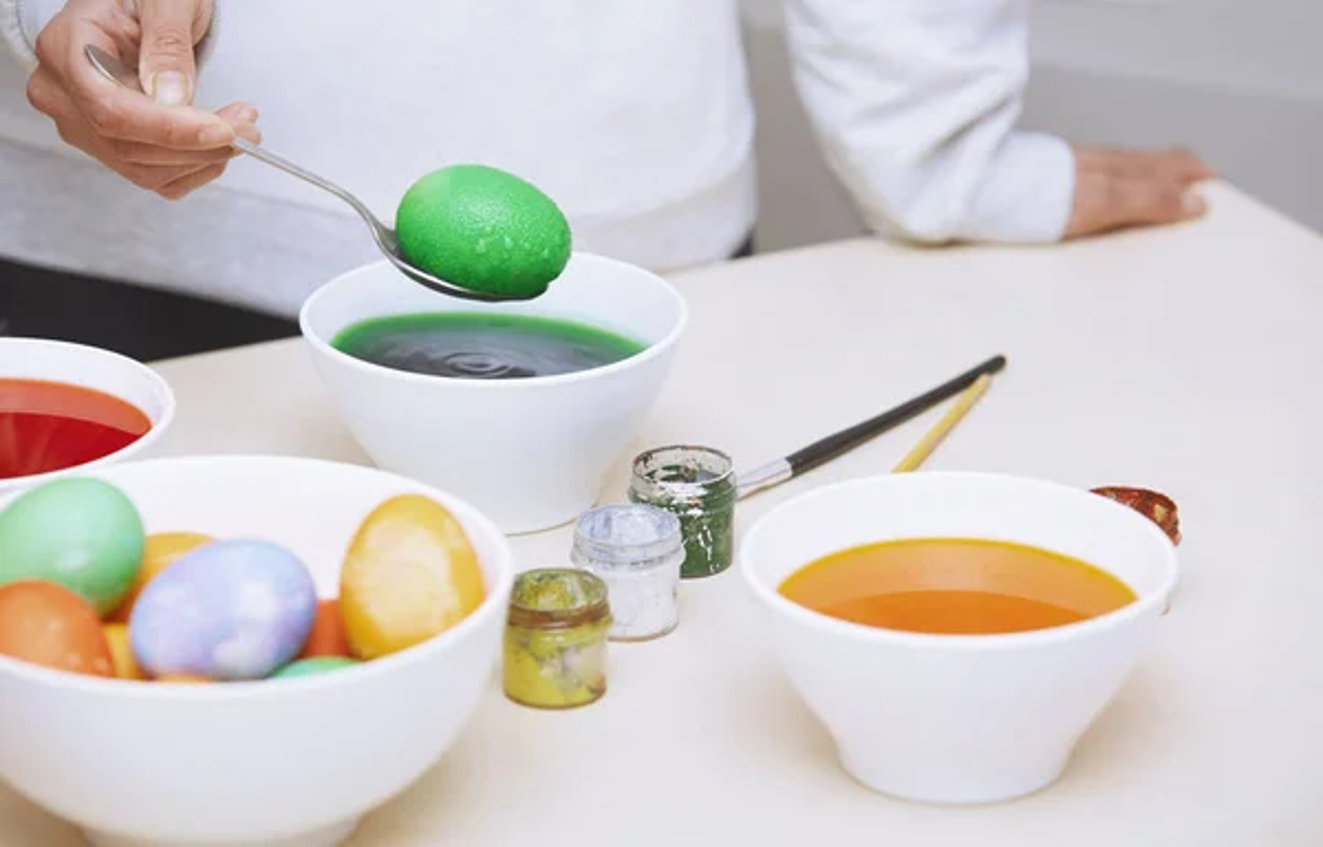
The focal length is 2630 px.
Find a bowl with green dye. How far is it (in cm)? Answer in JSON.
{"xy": [499, 380], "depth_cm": 87.9}
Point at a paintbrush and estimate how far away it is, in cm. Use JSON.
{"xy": [863, 433], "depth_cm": 97.5}
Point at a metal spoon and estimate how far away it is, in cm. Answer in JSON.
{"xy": [309, 177], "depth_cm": 91.5}
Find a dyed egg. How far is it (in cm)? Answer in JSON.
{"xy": [223, 612], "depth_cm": 71.6}
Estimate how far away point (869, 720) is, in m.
0.75
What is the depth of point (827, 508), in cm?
79.8
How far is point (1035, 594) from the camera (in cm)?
78.3
